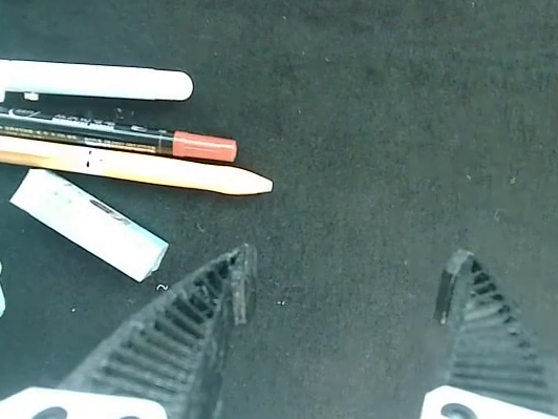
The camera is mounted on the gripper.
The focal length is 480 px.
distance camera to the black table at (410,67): 0.215 meters
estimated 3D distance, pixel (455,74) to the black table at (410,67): 0.021 meters
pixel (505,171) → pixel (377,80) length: 0.073 meters
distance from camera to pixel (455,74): 0.217 meters
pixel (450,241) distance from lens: 0.221 meters
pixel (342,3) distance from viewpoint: 0.210 meters
